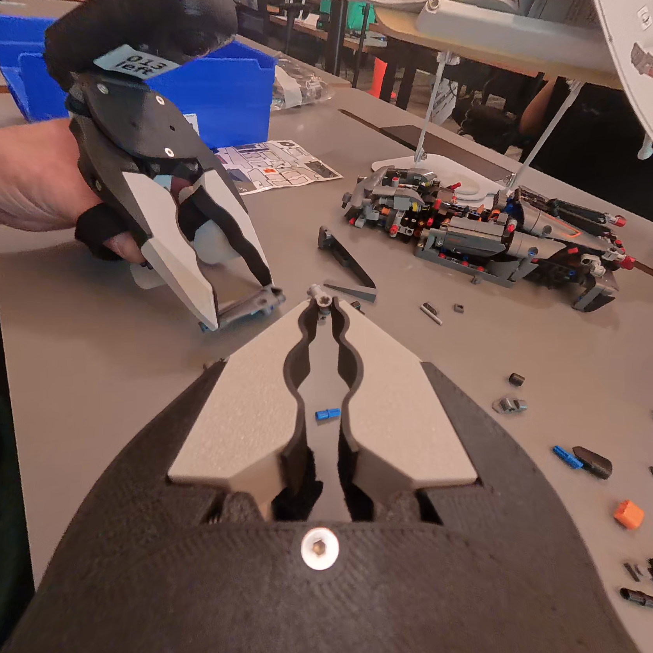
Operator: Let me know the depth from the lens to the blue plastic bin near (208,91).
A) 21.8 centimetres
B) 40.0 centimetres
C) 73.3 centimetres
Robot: B
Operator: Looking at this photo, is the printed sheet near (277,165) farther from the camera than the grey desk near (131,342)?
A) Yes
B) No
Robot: A
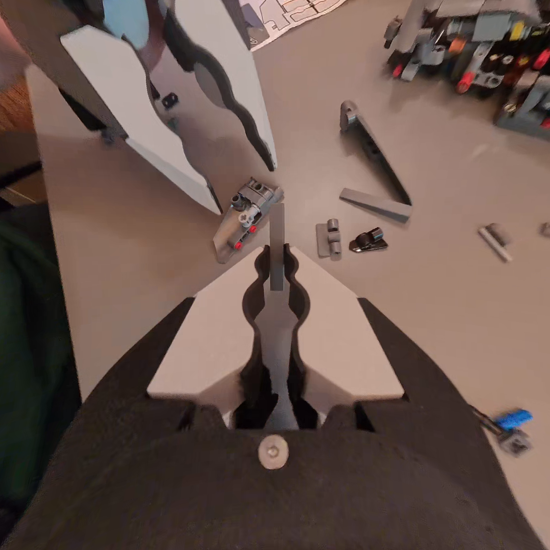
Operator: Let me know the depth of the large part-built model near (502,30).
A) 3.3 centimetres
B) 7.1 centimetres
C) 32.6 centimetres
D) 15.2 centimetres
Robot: D
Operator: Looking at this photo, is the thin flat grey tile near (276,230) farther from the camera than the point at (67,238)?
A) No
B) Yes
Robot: A
